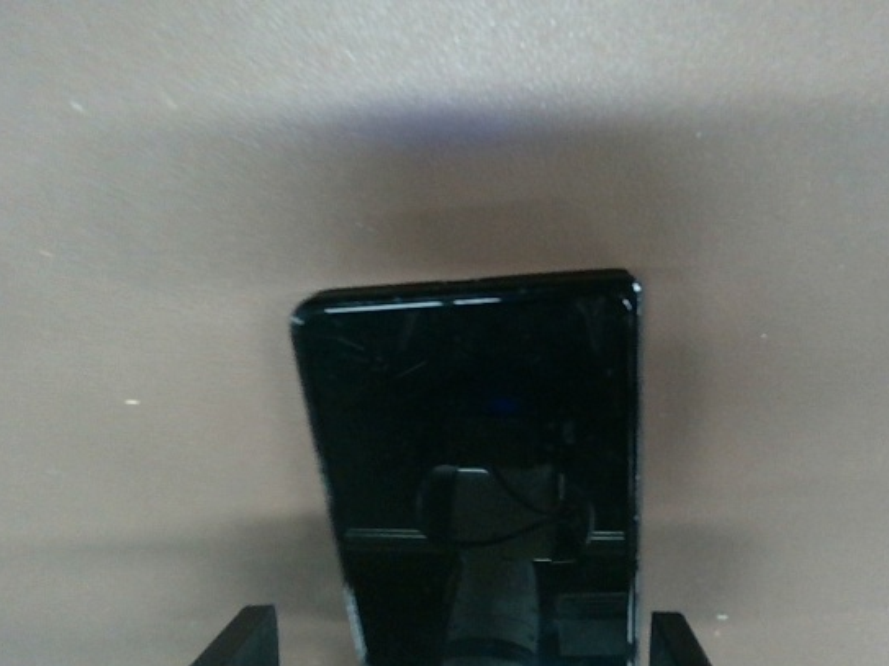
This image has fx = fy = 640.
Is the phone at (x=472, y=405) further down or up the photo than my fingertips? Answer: Up.
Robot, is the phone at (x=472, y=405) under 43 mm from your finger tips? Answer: No.
